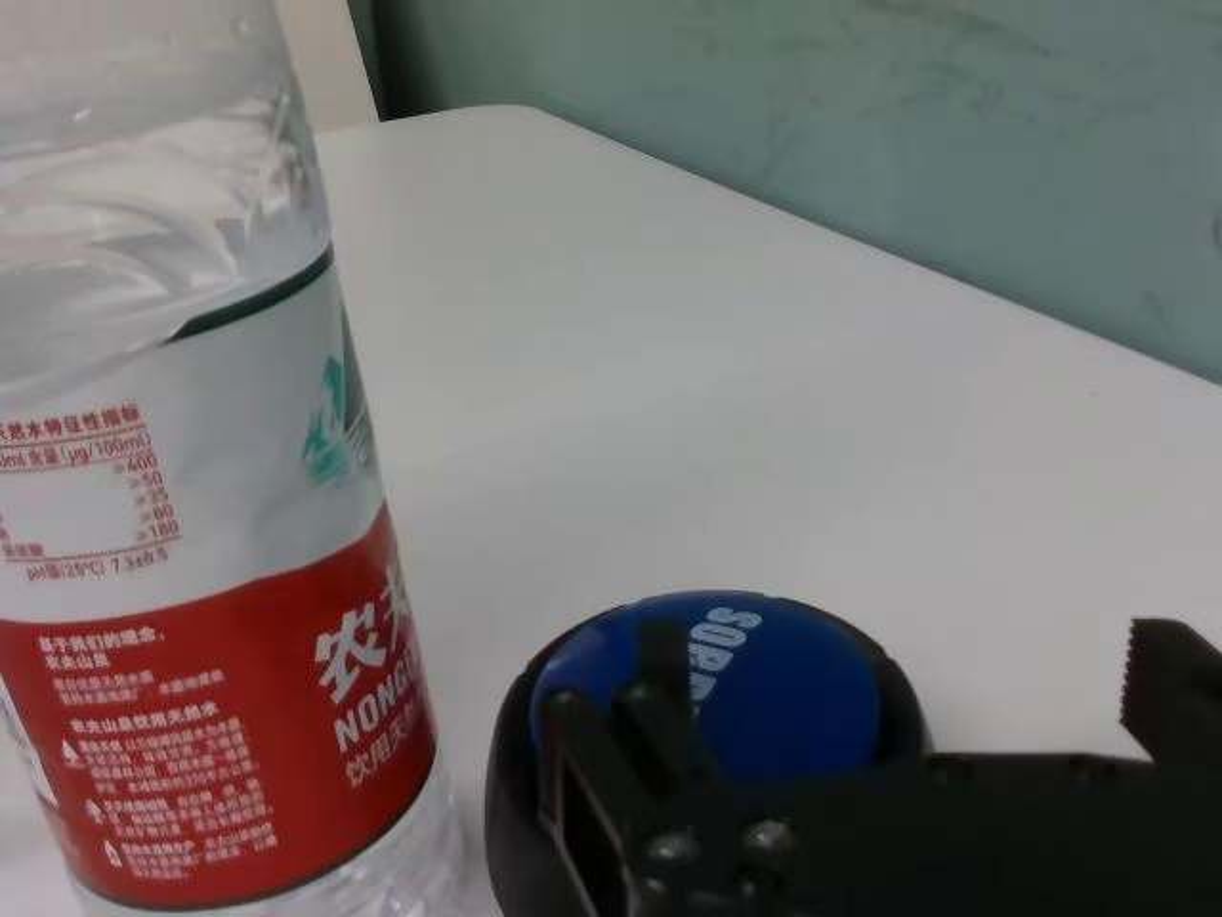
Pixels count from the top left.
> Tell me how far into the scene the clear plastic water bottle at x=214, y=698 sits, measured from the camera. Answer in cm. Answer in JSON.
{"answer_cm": 16.0}
